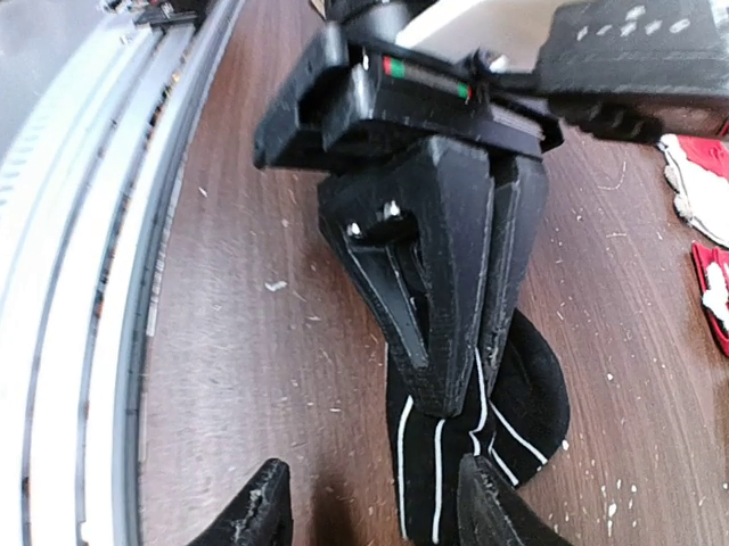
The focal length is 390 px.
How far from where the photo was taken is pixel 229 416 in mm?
127

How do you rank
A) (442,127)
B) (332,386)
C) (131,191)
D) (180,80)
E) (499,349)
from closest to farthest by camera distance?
1. (442,127)
2. (499,349)
3. (332,386)
4. (131,191)
5. (180,80)

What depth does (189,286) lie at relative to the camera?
150 mm

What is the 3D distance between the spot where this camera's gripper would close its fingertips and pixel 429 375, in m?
0.034

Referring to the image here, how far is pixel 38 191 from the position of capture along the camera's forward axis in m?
0.161

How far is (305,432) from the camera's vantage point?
0.419 ft

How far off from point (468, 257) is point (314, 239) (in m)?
0.087

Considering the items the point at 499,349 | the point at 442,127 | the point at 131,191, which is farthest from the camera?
the point at 131,191

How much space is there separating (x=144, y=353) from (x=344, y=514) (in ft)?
0.321

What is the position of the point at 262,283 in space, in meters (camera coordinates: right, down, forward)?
(-0.044, 0.006, 0.155)

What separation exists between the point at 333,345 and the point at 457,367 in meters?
0.057

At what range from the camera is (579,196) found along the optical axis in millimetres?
207

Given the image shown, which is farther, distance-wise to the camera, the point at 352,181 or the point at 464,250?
the point at 352,181

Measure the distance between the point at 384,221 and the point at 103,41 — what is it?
0.331m

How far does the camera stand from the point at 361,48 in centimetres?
8.1

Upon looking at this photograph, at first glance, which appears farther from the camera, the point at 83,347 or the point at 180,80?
the point at 180,80

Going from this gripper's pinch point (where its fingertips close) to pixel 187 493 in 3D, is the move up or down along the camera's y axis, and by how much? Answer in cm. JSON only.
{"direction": "down", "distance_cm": 2.4}

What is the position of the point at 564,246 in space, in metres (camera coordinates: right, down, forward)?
(0.102, -0.012, 0.185)

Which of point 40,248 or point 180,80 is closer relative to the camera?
point 40,248

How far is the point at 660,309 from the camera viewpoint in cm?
17.3

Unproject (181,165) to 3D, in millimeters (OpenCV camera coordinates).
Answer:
(-99, -55, 183)

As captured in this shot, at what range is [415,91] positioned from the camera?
86 millimetres

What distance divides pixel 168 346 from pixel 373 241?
0.090 metres

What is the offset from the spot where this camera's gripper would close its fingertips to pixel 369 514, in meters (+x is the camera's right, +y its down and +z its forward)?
(-0.002, 0.030, 0.023)

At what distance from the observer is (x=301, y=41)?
10.15 inches

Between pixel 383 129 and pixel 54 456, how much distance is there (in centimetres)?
16.6

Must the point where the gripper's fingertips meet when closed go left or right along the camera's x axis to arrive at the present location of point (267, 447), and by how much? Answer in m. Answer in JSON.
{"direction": "left", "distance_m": 0.038}
